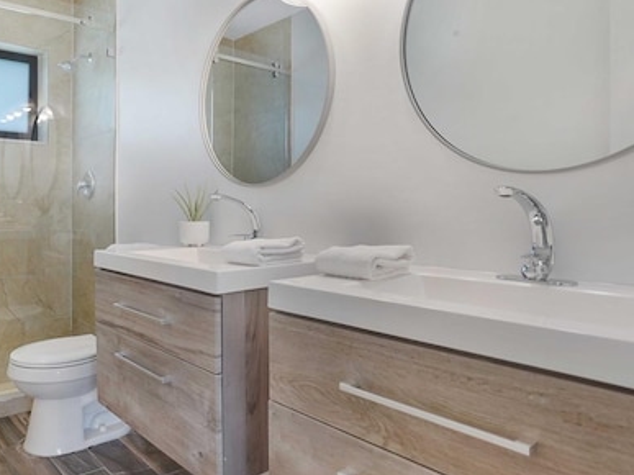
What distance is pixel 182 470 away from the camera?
192cm

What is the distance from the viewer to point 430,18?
135cm

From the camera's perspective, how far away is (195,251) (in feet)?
6.15

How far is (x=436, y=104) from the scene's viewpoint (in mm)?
1347

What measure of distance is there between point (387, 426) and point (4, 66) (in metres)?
2.77

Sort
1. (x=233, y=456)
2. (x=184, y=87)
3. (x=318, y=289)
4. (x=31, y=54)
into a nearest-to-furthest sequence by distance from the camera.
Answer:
(x=318, y=289), (x=233, y=456), (x=184, y=87), (x=31, y=54)

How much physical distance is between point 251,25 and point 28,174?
5.52ft

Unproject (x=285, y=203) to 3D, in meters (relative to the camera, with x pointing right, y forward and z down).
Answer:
(-0.12, 1.73, -0.12)

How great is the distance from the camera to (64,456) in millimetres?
1946

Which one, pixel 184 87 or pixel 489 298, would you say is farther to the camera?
pixel 184 87

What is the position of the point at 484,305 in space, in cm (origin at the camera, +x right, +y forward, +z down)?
(37, 119, 15)

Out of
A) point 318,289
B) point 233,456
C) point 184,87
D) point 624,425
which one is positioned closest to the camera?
point 624,425

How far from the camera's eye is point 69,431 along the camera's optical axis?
6.51 ft

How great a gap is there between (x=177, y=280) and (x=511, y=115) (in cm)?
97

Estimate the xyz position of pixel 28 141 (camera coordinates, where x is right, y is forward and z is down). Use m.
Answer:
(-1.68, 2.61, -0.56)

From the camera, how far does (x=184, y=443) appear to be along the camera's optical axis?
54.2 inches

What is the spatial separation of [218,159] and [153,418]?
3.31 ft

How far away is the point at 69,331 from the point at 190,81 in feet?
5.69

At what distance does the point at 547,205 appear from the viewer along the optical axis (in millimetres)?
1201

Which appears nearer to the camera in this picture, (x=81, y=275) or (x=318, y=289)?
(x=318, y=289)

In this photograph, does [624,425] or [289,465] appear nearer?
[624,425]

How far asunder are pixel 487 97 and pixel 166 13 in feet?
5.40

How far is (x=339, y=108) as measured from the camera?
155 cm
